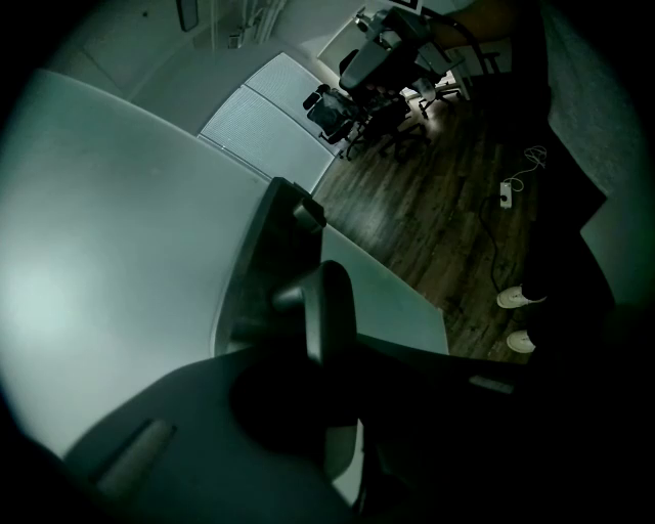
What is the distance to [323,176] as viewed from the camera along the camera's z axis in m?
2.715

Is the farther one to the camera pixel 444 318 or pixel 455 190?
pixel 455 190

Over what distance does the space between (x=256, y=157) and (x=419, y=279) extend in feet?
9.182

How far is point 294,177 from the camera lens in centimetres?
253.8

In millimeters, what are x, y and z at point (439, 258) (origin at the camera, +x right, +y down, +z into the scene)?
(724, -6, 867)

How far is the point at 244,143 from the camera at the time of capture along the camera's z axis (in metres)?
1.939

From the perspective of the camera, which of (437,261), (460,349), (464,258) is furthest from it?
(437,261)

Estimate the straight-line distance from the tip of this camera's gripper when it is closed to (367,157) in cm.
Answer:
240.5

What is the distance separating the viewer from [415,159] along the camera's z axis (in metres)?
1.279

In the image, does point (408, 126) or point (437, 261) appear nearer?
point (437, 261)

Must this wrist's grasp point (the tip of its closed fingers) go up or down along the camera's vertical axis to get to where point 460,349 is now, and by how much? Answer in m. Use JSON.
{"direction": "down", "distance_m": 0.431}

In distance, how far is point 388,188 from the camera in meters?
1.417

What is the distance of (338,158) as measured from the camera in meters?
2.604

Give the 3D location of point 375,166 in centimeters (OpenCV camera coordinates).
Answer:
(59.8, -116.9, 171.5)

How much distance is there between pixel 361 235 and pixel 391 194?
498 millimetres

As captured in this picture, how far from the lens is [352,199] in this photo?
1799mm

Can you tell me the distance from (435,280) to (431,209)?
1.828 ft

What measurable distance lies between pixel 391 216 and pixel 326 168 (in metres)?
2.075

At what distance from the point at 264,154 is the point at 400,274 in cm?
266.3

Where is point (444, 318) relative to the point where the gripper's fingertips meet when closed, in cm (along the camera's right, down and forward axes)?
(66.4, 28.8, 61.6)

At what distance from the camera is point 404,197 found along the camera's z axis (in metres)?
1.238

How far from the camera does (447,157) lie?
100.7 centimetres

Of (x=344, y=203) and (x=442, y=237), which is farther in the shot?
(x=344, y=203)

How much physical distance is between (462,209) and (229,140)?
120.18 inches

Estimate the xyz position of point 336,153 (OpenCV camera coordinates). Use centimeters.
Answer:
(17.2, -207.0, 264.3)

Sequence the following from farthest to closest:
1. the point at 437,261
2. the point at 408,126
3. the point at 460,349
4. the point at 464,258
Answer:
the point at 408,126 → the point at 437,261 → the point at 464,258 → the point at 460,349
